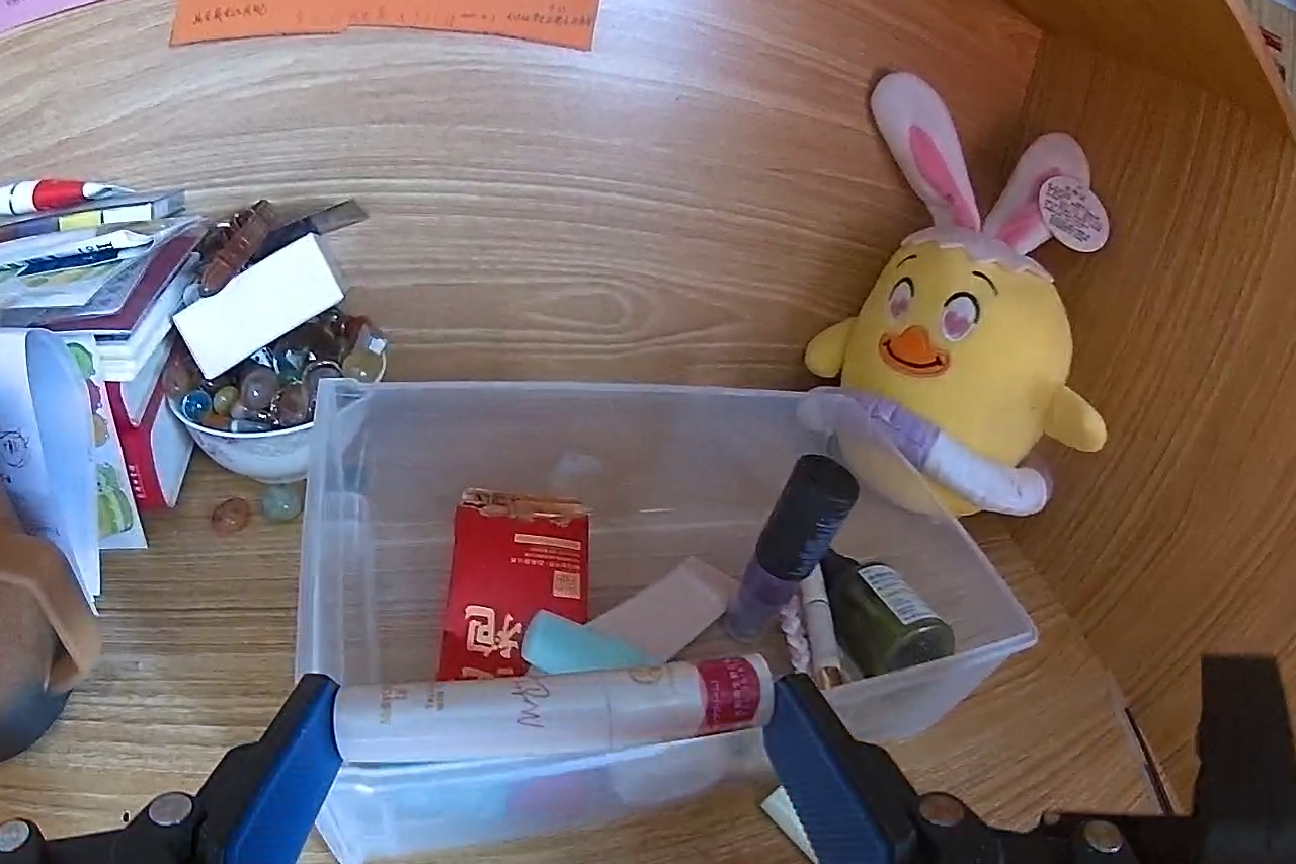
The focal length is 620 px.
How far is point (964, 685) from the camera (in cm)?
20.0
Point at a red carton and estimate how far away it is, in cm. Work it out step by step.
Location: (515, 551)
Opposite edges: (449, 583), (587, 598)
Size in pixels = sqrt((587 - 449)^2 + (598 - 583)^2) = 139 px
Physical size ≈ 5.4 cm
Distance = focal length * physical size / size in pixels = 620 * 5.4 / 139 = 24.1 cm
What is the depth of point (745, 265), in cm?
35.8
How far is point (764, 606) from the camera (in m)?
0.24
